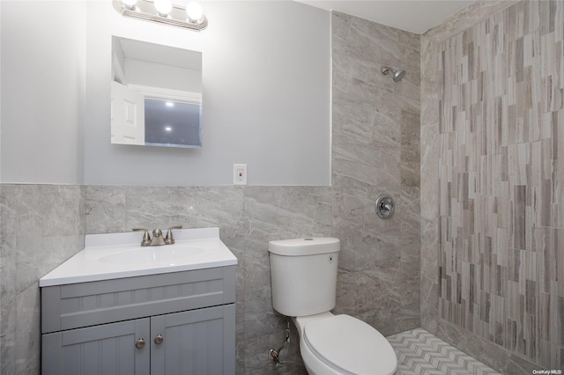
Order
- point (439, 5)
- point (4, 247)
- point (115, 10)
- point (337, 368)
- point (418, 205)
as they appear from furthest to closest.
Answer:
1. point (418, 205)
2. point (439, 5)
3. point (115, 10)
4. point (337, 368)
5. point (4, 247)

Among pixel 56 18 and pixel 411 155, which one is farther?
pixel 411 155

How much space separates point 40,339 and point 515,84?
243cm

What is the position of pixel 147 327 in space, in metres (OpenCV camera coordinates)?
(-0.48, 0.50, 1.00)

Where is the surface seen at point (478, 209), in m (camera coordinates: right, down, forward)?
(1.23, 0.13, 1.74)

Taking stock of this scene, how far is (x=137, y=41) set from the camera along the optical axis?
4.60 feet

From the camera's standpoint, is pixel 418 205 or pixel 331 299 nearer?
pixel 331 299

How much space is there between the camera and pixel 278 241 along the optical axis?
1.61 m

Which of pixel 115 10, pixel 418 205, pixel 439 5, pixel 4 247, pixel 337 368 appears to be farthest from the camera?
pixel 418 205

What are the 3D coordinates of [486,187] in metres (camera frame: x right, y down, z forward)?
(1.24, 0.00, 1.69)

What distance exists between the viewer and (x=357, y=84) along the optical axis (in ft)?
6.23

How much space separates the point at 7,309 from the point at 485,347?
2294mm

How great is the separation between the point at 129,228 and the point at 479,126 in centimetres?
211

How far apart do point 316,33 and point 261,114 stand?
68 centimetres

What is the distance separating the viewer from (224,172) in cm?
157

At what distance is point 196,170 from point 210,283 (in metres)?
0.66

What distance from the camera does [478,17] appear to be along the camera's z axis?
1.74m

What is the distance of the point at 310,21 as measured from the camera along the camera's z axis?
1782 mm

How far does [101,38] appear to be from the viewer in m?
1.37

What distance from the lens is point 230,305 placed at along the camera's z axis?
1.12 metres

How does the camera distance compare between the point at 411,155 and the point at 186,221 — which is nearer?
the point at 186,221

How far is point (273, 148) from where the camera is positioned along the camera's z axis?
1.69m

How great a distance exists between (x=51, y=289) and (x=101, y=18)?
126 cm
